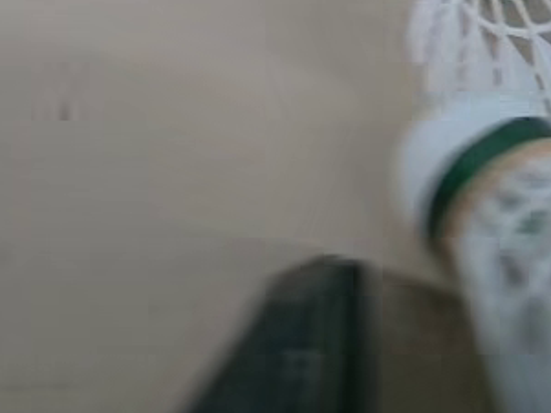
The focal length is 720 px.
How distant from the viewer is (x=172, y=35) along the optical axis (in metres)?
0.13

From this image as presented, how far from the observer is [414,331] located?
0.09 meters

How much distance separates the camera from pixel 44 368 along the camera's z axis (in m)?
0.09

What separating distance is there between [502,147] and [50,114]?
0.232 feet

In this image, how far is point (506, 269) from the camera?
7.9cm

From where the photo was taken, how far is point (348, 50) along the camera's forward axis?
13.4 cm

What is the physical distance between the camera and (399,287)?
0.321 ft

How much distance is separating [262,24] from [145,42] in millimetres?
22

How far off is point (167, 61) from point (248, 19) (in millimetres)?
19

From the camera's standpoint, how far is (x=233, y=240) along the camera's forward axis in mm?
102

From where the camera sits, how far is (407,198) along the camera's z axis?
9.9 centimetres

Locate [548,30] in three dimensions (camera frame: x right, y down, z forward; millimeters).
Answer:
(54, -35, 136)

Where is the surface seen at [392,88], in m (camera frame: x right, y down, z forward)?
(0.021, -0.021, 0.126)

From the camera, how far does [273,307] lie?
0.254ft

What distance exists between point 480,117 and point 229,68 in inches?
1.93

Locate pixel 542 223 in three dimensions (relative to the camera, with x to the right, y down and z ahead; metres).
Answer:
(0.030, 0.002, 0.078)

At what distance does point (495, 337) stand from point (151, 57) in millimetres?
79
